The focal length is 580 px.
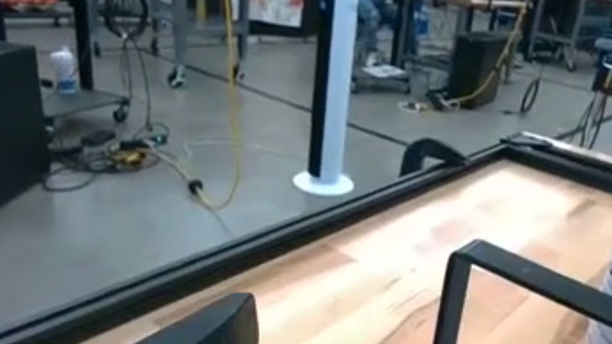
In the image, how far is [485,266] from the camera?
0.440 ft

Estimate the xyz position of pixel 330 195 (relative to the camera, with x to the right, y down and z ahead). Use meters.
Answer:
(0.114, 0.105, 2.500)

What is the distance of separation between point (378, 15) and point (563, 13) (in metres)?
1.602

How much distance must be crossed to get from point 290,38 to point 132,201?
10.654 ft

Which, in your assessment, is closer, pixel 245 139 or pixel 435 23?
pixel 245 139

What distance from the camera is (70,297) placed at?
5.761ft

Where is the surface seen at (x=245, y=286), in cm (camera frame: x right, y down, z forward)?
(-4.5, 8.8, 45.0)

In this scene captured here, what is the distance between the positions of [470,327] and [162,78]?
378.4 cm

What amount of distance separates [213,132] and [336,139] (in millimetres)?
888

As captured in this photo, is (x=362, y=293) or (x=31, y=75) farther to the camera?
(x=31, y=75)

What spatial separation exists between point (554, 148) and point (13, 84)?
208.6 centimetres

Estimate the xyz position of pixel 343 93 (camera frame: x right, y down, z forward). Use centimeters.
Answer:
(16.6, -33.1, 247.8)

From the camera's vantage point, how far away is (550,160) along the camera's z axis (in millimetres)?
757

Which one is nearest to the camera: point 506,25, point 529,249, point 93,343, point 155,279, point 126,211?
point 93,343

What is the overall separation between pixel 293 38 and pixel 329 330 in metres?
5.078

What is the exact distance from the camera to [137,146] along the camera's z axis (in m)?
2.830

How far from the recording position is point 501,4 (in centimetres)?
444.1

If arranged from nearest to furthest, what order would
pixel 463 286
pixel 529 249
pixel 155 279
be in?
pixel 463 286, pixel 155 279, pixel 529 249

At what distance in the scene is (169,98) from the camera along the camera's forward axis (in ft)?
12.146

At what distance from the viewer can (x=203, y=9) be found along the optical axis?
403.9cm

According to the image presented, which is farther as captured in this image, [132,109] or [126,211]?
[132,109]

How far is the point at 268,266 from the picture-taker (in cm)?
48.1

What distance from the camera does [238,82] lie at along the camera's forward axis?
4.158m
